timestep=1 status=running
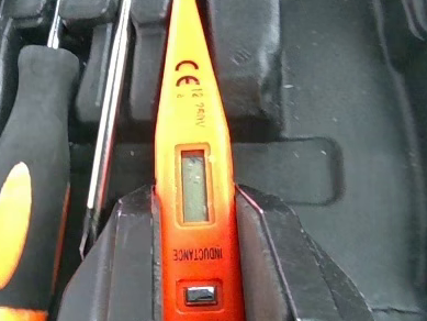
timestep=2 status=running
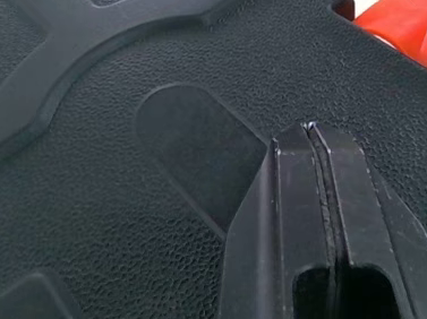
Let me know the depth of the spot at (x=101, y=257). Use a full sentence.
The range from the camera to the spot at (x=101, y=257) is 10 cm.
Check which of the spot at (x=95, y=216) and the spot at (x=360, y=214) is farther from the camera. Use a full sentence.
For the spot at (x=95, y=216) versus the spot at (x=360, y=214), the deeper object is the spot at (x=95, y=216).
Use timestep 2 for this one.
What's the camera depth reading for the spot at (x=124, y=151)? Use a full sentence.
From the lens, the spot at (x=124, y=151) is about 11 cm away.
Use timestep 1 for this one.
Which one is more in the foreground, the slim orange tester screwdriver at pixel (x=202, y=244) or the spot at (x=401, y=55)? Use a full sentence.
Comparing the slim orange tester screwdriver at pixel (x=202, y=244) with the spot at (x=401, y=55), the nearer to the camera is the slim orange tester screwdriver at pixel (x=202, y=244).
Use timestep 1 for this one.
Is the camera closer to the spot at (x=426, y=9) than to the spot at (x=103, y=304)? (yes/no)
No.
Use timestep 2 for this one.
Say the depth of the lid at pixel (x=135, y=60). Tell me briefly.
The depth of the lid at pixel (x=135, y=60) is 12 cm.
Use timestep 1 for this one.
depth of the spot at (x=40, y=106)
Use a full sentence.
The estimated depth of the spot at (x=40, y=106) from the camera is 12 cm.
